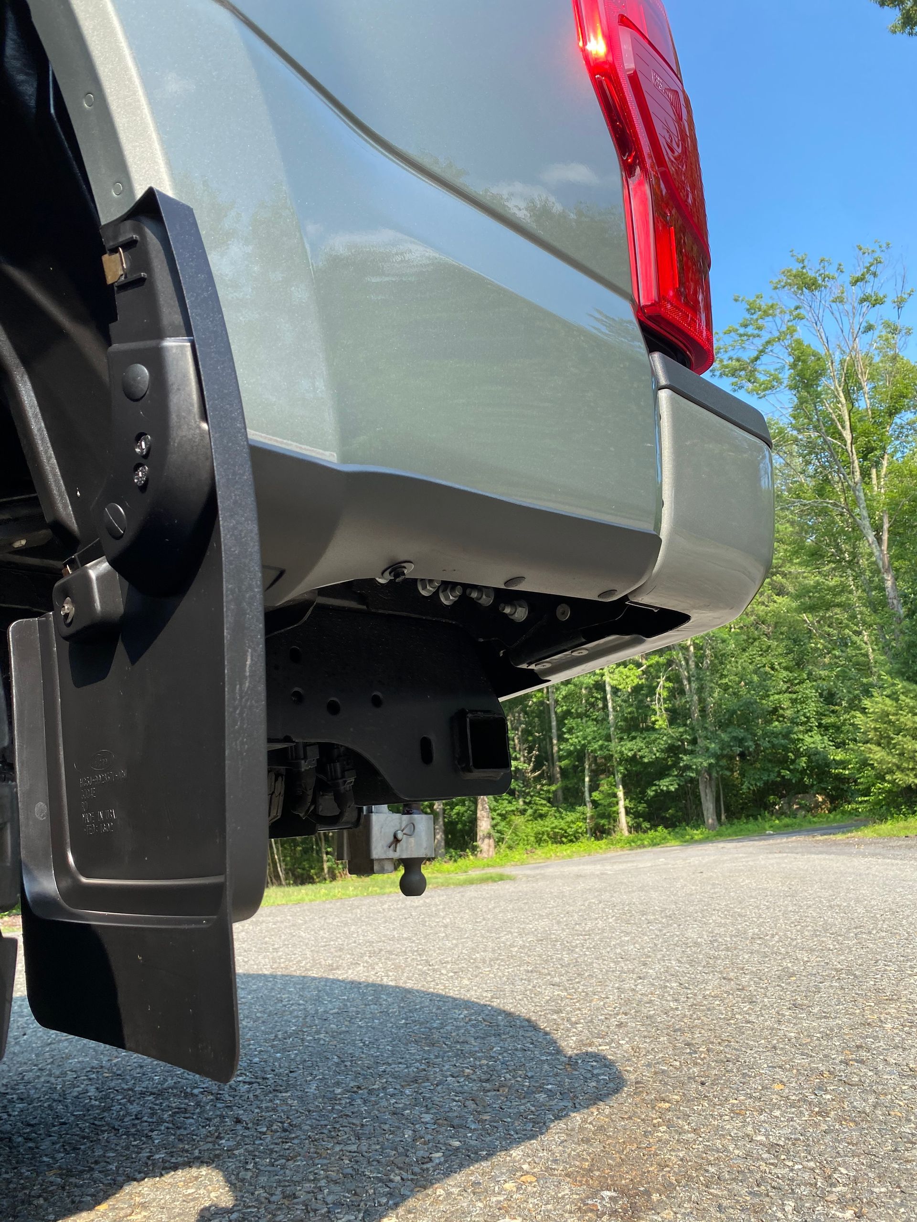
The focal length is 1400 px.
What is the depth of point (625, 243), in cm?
123.0
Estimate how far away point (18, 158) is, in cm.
103.7
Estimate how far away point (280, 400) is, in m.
0.978
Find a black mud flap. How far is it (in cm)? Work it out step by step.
Location: (151, 692)
Endpoints: (132, 1046), (175, 203)
Size in the image = √((175 − 132)² + (1046 − 203)²) = 844 px
True size ≈ 56.0 cm
Distance from the camera = focal length × true size ÷ size in the image = 1400 × 56.0 ÷ 844 = 92.9 cm
